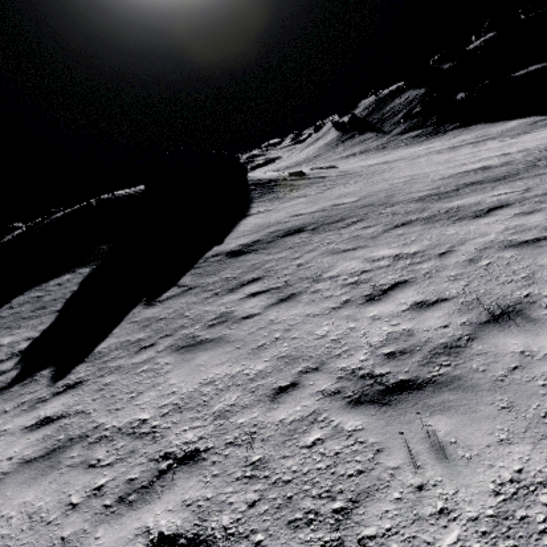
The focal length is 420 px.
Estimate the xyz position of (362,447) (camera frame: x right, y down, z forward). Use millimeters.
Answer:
(803, 1523, 3748)

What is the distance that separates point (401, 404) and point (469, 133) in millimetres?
43437

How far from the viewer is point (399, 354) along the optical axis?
490 cm

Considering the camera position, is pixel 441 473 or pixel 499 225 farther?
pixel 499 225

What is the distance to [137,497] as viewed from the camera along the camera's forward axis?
433cm

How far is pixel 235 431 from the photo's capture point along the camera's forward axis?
4.73m

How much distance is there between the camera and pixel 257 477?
3.92 meters

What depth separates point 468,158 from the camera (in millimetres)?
19552

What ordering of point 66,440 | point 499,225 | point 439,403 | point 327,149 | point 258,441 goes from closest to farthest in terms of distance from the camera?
1. point 439,403
2. point 258,441
3. point 66,440
4. point 499,225
5. point 327,149

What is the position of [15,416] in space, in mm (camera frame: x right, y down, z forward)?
(-4073, 2269, 7503)

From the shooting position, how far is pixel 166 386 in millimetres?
6419

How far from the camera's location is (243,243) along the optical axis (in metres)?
14.5

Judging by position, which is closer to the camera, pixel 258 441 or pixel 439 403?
pixel 439 403

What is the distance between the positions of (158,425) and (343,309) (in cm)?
306

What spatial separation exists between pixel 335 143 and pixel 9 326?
6419 cm

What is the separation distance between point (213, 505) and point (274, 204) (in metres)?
17.7

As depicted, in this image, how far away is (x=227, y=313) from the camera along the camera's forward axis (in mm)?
8575

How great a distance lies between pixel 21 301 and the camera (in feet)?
55.4

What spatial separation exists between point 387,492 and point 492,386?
1.45 m

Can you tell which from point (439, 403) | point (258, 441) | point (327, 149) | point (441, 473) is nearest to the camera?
point (441, 473)

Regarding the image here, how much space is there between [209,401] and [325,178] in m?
23.2

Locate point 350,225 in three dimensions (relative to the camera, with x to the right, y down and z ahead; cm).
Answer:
(229, -141, 1213)

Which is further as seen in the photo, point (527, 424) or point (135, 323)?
point (135, 323)
